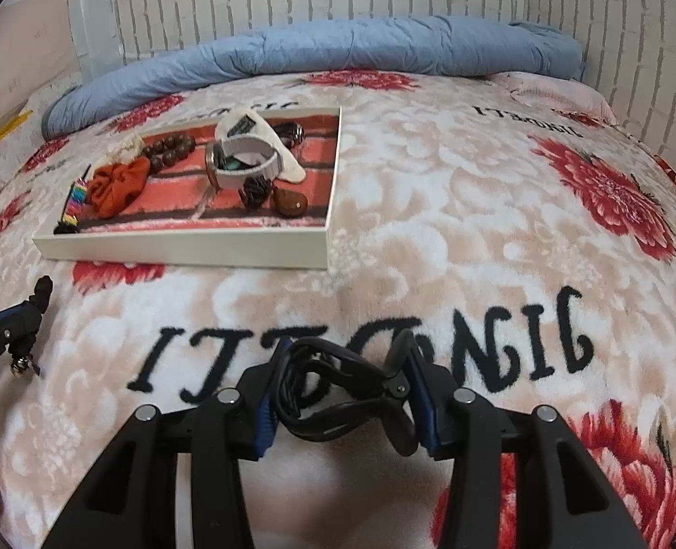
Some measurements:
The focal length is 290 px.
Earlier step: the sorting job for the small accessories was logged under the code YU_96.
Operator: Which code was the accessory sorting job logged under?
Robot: The sorting job was logged under the code YU_96.
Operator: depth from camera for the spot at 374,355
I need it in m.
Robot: 0.140 meters
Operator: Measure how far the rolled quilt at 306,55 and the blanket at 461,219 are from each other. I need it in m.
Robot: 0.687 meters
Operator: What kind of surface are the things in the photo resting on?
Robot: They are on a bed covered with a soft floral blanket.
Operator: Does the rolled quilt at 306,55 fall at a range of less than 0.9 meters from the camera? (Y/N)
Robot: Y
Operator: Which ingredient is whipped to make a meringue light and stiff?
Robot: Egg whites.
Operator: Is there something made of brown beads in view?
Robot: Yes, there is.
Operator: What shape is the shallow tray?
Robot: The tray is rectangular.
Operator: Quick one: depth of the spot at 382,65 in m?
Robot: 0.615 meters
